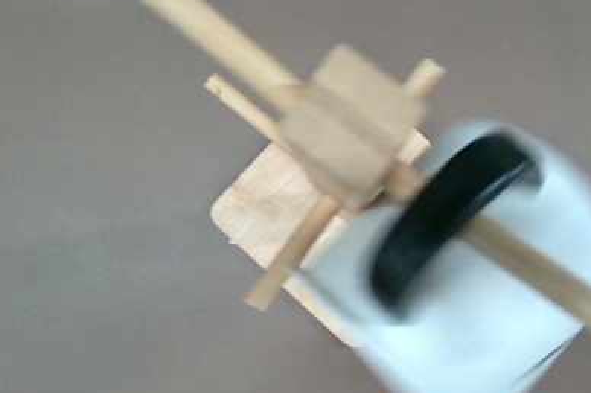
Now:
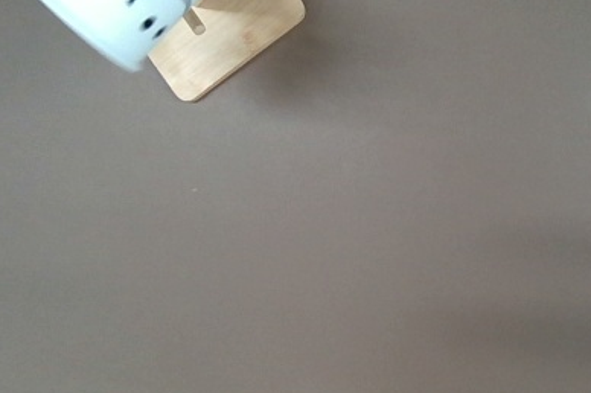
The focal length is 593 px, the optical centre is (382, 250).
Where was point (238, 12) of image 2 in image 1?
hidden
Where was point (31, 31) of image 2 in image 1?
[130, 299]
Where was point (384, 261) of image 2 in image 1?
out of view
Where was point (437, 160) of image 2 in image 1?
out of view
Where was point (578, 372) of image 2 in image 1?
out of view
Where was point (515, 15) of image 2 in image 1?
out of view
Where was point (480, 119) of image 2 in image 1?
out of view
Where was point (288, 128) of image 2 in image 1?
hidden
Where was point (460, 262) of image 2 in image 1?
out of view
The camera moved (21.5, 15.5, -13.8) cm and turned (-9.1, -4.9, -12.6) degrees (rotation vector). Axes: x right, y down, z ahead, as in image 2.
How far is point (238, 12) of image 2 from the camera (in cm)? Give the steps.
Same point in image 1: hidden, so can't triangulate
Depth ≈ 58.9 cm
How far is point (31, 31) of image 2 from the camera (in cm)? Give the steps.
Same point in image 1: (130, 299)
Lens distortion: small
Corrected for the turn = (130, 299) rotated by (9.1, 4.9, 12.6) degrees = (192, 156)
Parallax in x = 192 − 31 = 161 px
Pixels from centre = 192 − 382 = -190 px
Depth = (focal length × move right − pixels from centre × move ahead) / parallax = (593 × 21.5 − (-190) × (-13.8)) / 161 = (12749.5 − 2622) / 161 = 10127.5 / 161 = 62.9 cm
